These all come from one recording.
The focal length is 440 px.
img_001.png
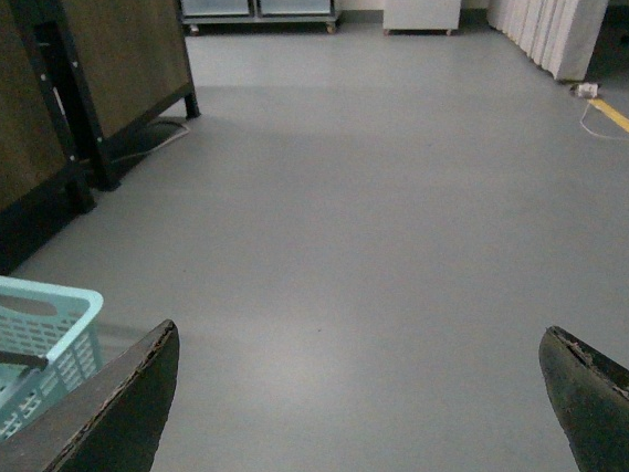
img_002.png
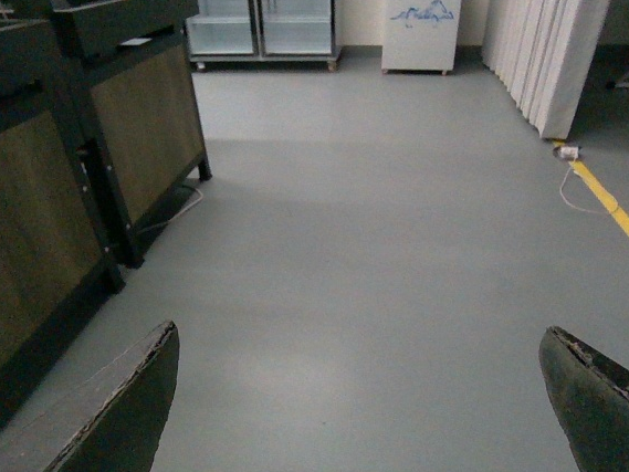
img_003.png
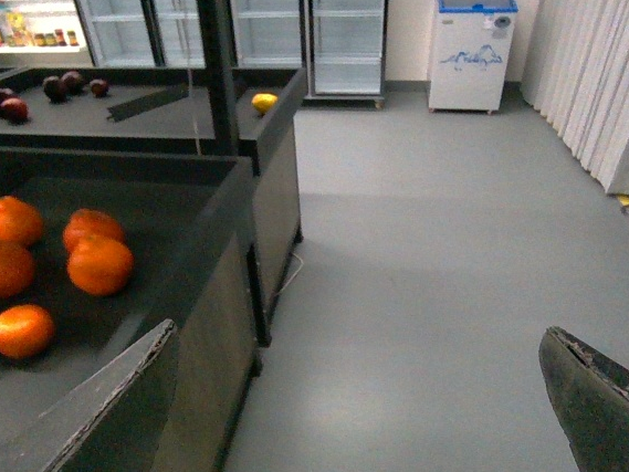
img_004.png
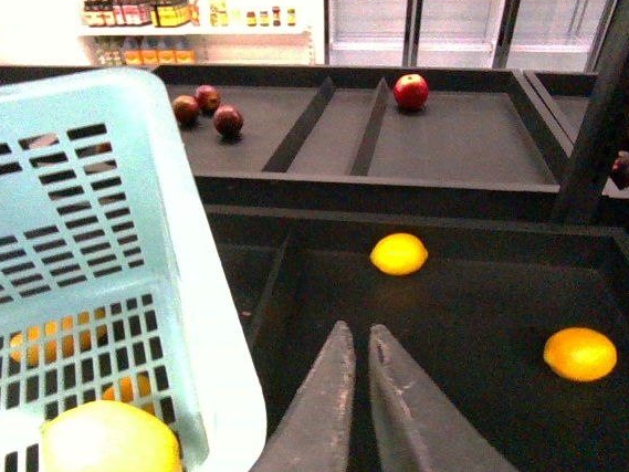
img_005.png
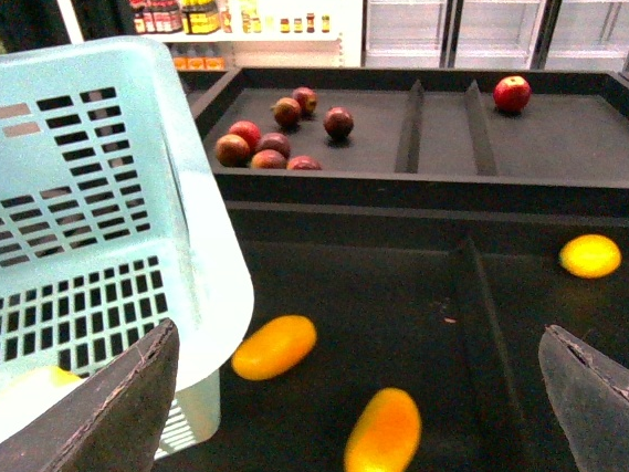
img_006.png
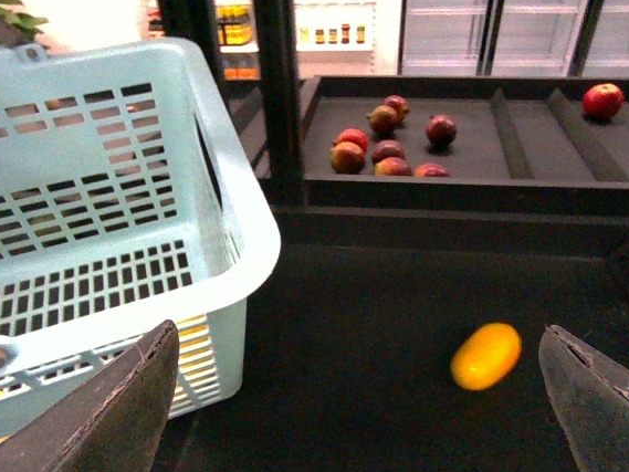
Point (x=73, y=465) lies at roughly 6.5 cm from the camera.
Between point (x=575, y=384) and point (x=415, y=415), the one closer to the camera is point (x=575, y=384).
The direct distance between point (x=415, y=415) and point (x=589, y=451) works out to 48.0 cm.
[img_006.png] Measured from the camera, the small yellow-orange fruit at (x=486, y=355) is 52.7 cm away.
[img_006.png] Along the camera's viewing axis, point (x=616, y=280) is 70.6 cm out.
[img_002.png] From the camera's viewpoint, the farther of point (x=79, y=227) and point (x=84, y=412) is point (x=79, y=227).
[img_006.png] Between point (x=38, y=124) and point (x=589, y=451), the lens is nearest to point (x=589, y=451).
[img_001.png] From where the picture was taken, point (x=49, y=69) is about 112.9 cm away.
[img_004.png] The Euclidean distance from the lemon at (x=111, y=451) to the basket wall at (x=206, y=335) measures 15.5 cm.
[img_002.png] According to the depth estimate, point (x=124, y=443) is 7.7 cm from the camera.
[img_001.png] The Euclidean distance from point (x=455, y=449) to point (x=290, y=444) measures 23.7 cm.
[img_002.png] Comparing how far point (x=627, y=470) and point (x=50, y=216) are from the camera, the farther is point (x=50, y=216).
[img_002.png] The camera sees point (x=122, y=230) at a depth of 130.2 cm.
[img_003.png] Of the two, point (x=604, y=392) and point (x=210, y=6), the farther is point (x=210, y=6).
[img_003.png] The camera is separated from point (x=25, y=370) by 62.5 cm.
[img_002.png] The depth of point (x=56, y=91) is 104.5 cm.
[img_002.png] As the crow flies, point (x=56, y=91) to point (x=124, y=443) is 118.7 cm.
